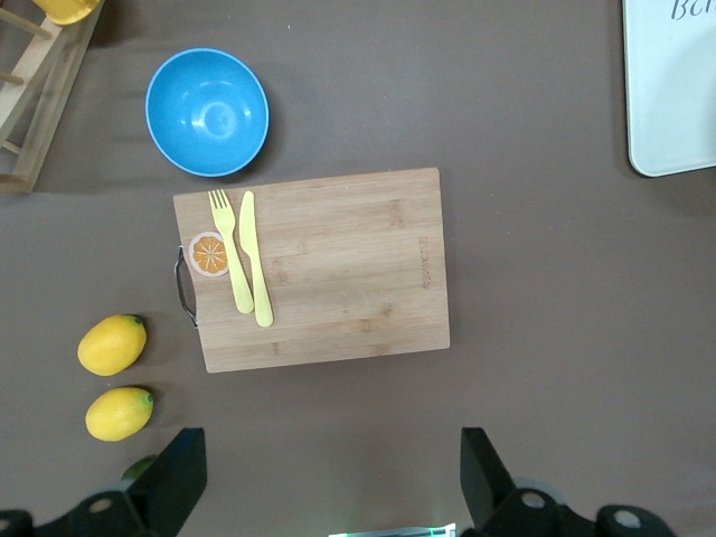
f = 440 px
Need depth of point 213,322 from the camera.
0.563m.
the camera and point 205,382 less than 0.4m apart?
No.
How far from the camera would you say point 481,480 is?
0.122m.
Which of point 471,201 or point 147,487 is the shorter distance from the camera?
Point 147,487.
